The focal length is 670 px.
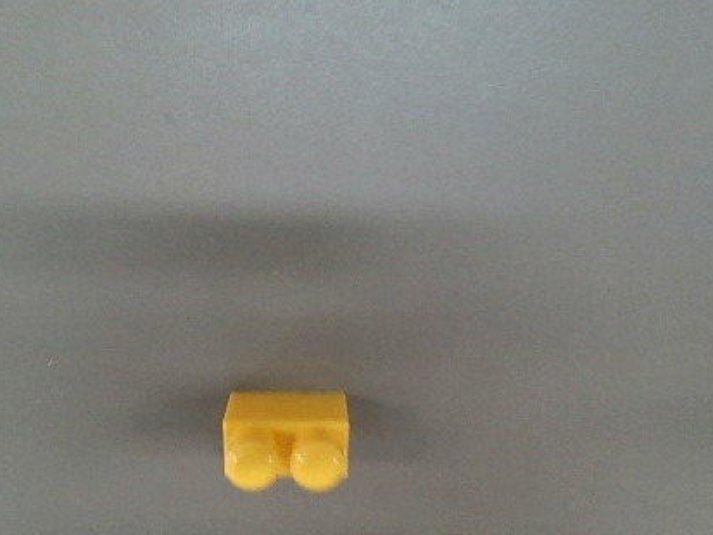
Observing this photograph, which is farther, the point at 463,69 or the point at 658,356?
the point at 658,356

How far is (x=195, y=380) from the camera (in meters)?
0.354

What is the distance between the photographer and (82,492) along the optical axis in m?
0.364

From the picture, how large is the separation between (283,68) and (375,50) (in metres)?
0.044

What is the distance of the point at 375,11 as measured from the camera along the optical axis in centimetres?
32.0

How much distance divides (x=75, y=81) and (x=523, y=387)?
277mm

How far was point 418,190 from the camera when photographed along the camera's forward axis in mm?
340

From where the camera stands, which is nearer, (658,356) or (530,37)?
(530,37)

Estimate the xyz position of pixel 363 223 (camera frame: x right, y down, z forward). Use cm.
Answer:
(0.3, -2.2, 34.1)

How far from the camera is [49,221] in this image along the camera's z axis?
12.97 inches

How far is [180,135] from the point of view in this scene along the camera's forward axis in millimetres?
325

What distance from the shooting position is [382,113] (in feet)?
1.083

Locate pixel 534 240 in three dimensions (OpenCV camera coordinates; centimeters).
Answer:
(8.9, -1.3, 35.0)

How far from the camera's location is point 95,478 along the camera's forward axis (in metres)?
0.363

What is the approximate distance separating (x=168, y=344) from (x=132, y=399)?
3.9cm

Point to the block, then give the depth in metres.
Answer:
[287, 437], 0.320 metres

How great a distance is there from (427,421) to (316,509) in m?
0.083

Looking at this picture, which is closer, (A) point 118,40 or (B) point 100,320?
(A) point 118,40
